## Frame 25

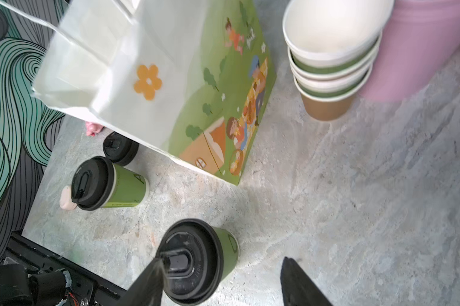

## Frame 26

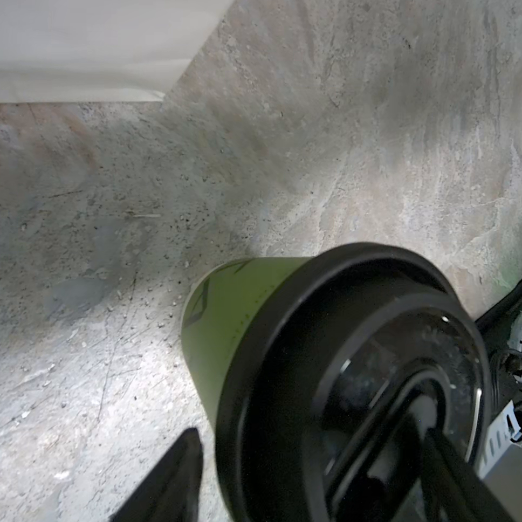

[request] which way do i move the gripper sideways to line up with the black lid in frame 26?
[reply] right
